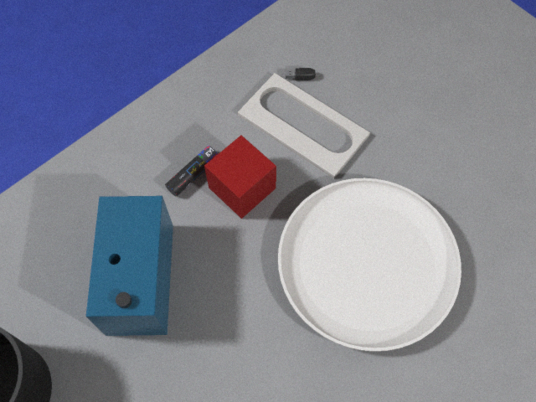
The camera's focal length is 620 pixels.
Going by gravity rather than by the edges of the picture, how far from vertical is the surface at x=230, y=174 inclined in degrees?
90

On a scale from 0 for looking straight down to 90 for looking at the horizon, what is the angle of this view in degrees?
25

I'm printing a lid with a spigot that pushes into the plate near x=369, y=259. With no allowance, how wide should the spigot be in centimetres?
17.8

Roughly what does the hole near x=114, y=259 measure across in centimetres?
1.1

